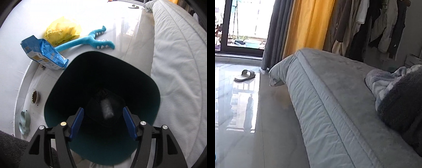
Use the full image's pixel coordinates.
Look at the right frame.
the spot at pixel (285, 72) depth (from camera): 119.8 cm
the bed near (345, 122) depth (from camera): 50.4 cm
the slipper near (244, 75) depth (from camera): 157.9 cm
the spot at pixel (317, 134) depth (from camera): 59.2 cm
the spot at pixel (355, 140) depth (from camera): 43.8 cm
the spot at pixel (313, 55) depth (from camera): 102.7 cm
